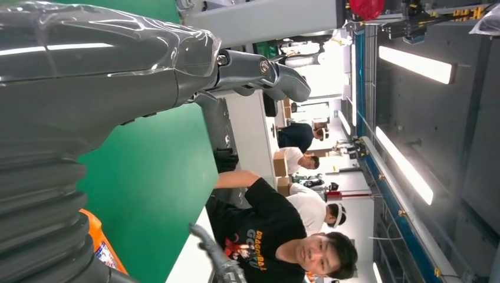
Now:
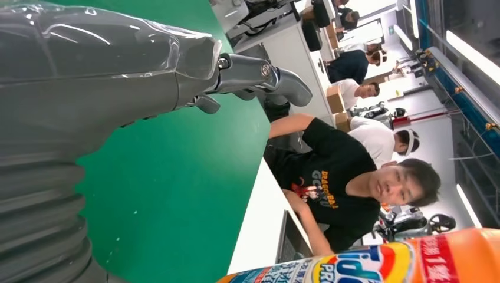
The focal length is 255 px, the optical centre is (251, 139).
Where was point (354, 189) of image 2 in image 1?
[283, 254]
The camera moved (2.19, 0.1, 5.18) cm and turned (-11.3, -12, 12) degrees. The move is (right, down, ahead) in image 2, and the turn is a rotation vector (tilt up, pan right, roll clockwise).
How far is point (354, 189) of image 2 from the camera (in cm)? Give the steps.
In image 1: (283, 254)
Lens distortion: small
Corrected for the turn = (283, 254) rotated by (11.3, 12, -12) degrees = (354, 188)
Shift in y = 188 - 189 = -1 px, too small to triangulate
Depth by eye ~ 107.7 cm
